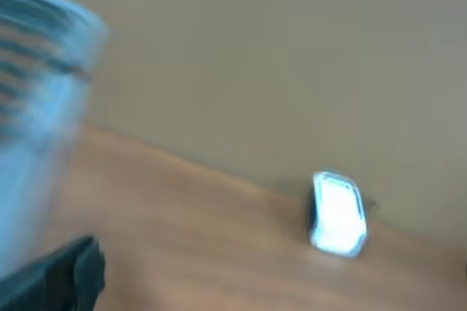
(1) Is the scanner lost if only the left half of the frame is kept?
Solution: Yes.
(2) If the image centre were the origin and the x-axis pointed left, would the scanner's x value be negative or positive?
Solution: Negative.
